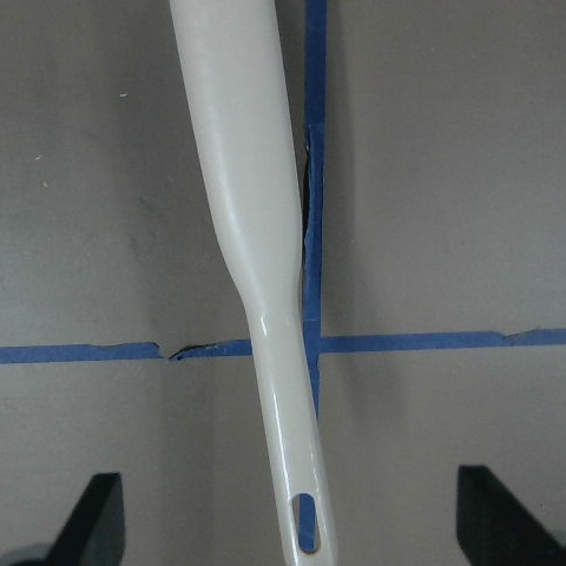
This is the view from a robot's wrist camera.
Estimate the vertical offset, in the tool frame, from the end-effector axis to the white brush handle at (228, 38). 14.6 cm up
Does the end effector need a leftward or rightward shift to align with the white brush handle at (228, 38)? left
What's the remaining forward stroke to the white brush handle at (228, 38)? approximately 5.9 cm
